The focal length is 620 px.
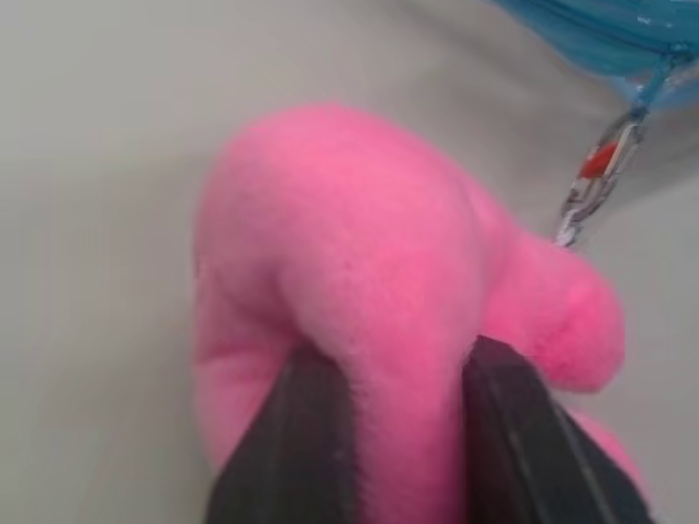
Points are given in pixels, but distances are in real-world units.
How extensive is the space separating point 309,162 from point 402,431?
38 mm

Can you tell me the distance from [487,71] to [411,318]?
5.29 inches

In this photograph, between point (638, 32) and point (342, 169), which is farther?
point (638, 32)

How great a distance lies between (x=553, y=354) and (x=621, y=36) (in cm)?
9.0

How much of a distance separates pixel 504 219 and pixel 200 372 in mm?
59

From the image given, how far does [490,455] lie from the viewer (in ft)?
0.214

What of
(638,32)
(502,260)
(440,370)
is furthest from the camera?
(638,32)

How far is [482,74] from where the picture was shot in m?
0.186

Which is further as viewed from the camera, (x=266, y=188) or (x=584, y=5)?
(x=584, y=5)

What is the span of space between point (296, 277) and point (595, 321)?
0.208ft

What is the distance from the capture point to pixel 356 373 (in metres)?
0.071

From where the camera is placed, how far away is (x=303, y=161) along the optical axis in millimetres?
86

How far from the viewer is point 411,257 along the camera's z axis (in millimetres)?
75

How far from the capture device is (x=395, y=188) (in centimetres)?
8.2

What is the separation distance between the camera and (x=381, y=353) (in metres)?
0.071

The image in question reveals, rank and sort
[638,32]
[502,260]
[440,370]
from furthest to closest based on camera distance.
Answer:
[638,32] > [502,260] > [440,370]

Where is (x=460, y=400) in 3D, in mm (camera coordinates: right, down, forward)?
(13, 16, 73)

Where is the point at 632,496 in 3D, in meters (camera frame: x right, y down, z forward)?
(0.028, 0.023, 0.061)

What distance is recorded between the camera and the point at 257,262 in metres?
0.085

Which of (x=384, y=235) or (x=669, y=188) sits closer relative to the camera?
(x=384, y=235)

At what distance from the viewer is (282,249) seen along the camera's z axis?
81mm

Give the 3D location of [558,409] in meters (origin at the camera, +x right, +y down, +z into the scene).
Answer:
(0.022, 0.016, 0.067)

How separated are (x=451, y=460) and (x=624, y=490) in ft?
0.061
